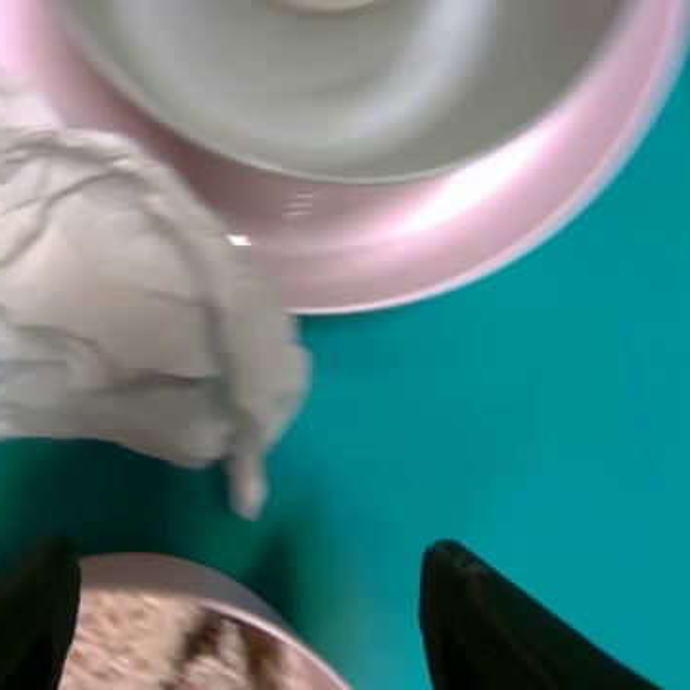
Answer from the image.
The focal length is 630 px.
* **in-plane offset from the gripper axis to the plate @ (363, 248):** right: 2.8 centimetres, up: 2.7 centimetres
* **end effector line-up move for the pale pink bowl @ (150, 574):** left: 2.3 centimetres, down: 4.0 centimetres
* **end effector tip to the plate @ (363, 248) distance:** 8.6 centimetres
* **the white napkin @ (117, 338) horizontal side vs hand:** left
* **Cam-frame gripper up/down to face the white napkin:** up
